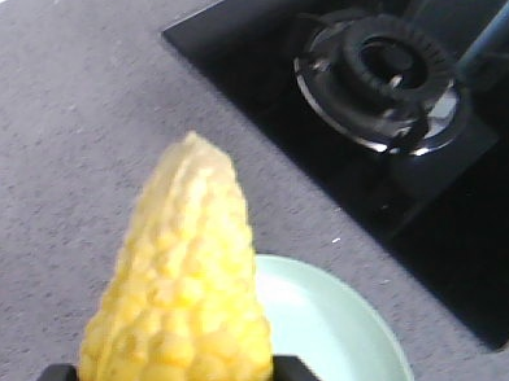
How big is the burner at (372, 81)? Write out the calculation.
Real span: about 17.0 cm
Edge pixels: (295, 69), (467, 97)
Apparent span = sqrt((467 - 295)^2 + (97 - 69)^2) = 174 px
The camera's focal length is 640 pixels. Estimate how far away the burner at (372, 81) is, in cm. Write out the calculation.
Depth = focal length * real span / apparent span = 640 * 17.0 / 174 = 62.5 cm
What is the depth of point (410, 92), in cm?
57.9
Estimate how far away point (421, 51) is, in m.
0.61
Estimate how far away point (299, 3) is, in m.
0.66
